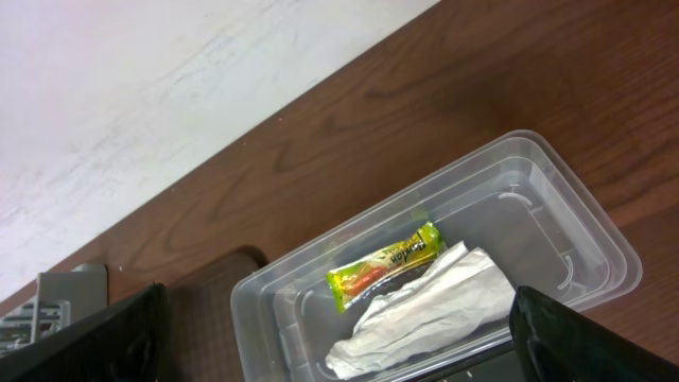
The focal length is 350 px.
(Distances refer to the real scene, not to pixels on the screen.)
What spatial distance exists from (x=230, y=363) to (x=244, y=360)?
0.467 ft

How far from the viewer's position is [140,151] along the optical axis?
1.714ft

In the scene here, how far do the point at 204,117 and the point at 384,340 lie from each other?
1.283ft

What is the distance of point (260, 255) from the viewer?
474 millimetres

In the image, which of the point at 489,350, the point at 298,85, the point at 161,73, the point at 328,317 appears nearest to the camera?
the point at 489,350

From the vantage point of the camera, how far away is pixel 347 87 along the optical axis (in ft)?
1.618

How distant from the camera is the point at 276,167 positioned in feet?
1.673

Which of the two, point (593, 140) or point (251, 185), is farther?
point (251, 185)

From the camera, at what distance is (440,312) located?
0.324m

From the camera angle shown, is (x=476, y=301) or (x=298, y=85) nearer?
(x=476, y=301)

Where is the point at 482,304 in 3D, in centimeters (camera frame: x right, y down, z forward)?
(13.3, 10.4, 31.2)

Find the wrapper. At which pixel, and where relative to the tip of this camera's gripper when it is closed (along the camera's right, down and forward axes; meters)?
[384, 266], offset (0.050, 0.046, 0.264)

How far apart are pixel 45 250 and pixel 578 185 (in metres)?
0.868

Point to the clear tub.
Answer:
(594, 227)

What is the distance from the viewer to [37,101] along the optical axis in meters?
0.406

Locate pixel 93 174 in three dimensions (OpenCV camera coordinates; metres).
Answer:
(-0.379, -0.023, 0.533)

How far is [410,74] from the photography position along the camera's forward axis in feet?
1.481

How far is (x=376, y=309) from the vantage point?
13.73 inches

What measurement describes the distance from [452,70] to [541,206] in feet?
0.646
